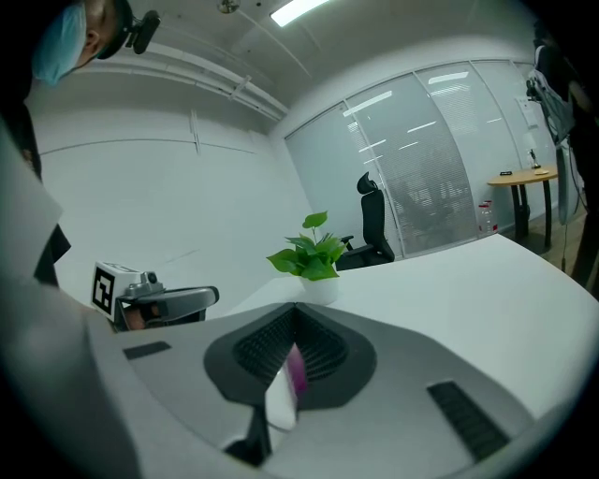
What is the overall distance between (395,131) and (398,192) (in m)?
0.793

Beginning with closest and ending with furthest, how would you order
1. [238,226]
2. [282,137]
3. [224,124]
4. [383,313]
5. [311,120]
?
[383,313], [238,226], [224,124], [311,120], [282,137]

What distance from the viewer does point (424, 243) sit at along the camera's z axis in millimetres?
1512

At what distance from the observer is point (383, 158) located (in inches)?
60.27

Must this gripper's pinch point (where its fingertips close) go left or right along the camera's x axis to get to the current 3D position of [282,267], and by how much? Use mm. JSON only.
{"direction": "left", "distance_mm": 31}

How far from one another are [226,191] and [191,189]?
37.2 cm

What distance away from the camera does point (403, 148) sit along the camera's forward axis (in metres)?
1.355

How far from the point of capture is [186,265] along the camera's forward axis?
913mm

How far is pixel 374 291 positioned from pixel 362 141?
2000 mm

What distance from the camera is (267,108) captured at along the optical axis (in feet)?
5.873

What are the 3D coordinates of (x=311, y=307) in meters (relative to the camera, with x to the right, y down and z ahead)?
(0.010, 0.054, 0.100)

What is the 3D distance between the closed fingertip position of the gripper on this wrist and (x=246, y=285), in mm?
1314

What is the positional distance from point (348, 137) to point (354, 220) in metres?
1.159

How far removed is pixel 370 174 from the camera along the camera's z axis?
1.665 m

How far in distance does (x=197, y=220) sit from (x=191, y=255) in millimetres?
311

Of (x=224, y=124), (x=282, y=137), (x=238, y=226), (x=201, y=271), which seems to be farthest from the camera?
(x=282, y=137)

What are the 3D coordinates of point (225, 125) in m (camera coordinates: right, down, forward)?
(-1.000, -1.509, 1.528)

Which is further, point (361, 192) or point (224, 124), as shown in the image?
point (224, 124)

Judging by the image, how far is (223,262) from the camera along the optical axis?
115.2cm

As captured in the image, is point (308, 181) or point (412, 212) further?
point (308, 181)

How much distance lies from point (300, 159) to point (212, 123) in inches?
54.43

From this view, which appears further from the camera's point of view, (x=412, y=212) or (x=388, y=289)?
(x=412, y=212)

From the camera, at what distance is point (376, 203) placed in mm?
1163

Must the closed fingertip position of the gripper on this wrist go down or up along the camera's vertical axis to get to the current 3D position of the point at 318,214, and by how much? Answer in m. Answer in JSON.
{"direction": "up", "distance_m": 0.105}

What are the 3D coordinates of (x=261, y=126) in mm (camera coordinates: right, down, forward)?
(-681, -2038, 2224)

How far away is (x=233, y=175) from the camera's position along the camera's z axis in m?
1.489

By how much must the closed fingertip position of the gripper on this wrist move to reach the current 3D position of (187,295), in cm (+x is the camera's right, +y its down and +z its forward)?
(-11.7, 1.4, 2.3)
